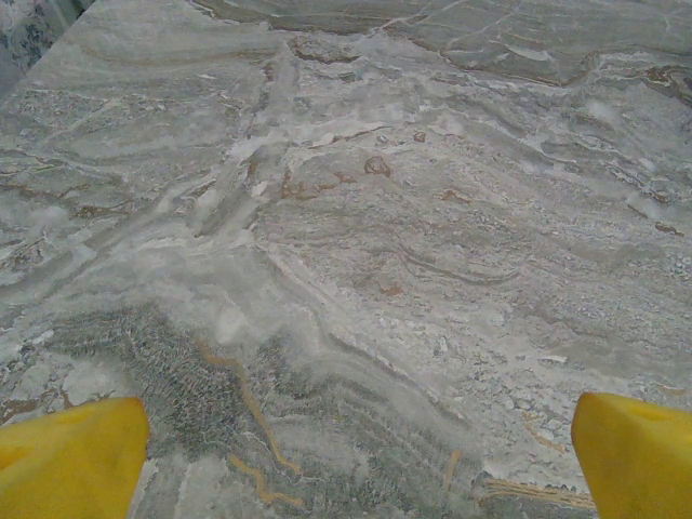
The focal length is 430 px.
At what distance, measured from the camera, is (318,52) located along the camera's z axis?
291mm

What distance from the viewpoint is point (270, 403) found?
0.15 meters

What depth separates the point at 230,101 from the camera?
0.26 metres

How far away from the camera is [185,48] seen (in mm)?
298

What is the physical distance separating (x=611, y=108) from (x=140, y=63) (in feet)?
1.00

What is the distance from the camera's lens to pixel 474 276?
7.13 inches

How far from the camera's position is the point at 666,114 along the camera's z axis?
0.24 m

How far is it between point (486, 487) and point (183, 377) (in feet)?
0.36

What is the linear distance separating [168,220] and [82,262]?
41mm

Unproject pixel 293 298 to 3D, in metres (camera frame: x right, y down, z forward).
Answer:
(-0.024, 0.016, 0.176)

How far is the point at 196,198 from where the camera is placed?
0.21m

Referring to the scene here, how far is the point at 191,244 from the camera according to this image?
0.19 meters

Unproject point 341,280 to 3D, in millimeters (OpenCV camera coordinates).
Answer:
(-4, 9, 181)

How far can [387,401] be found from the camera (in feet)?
0.49

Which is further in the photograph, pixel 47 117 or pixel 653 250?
pixel 47 117

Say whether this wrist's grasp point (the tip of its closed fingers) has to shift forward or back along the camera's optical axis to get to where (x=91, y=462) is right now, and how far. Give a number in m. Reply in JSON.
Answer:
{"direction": "back", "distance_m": 0.017}

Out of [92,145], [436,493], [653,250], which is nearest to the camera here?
[436,493]

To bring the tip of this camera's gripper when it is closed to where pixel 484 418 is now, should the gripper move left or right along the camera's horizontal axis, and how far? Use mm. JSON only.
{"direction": "right", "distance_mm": 45}

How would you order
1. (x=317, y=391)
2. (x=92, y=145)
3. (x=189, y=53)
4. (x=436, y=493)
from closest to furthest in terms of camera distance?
(x=436, y=493) < (x=317, y=391) < (x=92, y=145) < (x=189, y=53)

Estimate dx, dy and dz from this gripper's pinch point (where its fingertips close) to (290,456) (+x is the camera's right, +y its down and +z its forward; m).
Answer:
(-0.022, 0.030, 0.047)

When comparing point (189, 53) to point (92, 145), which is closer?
point (92, 145)

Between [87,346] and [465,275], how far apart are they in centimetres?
15.6

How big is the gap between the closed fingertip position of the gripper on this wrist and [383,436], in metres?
0.06

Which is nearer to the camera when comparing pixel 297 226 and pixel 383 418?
pixel 383 418

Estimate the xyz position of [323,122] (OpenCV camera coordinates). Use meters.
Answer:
(-0.016, -0.079, 0.245)

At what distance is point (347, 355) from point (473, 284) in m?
0.06

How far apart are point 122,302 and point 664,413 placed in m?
0.18
